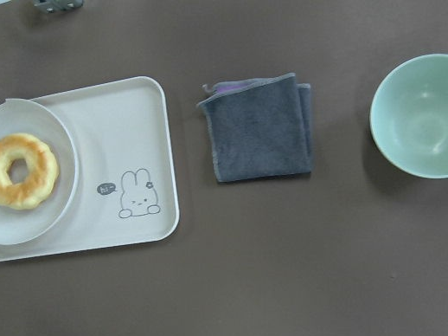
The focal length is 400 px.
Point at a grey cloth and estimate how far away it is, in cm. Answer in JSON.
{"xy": [259, 116], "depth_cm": 50.7}
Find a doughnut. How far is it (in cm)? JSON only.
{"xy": [24, 195], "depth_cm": 53.1}
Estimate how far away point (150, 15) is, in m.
0.550
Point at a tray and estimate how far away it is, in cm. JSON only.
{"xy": [124, 203], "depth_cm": 54.1}
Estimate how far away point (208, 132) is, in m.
0.527
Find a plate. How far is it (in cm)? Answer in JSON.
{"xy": [17, 116], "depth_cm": 56.1}
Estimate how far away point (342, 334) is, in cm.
48.3
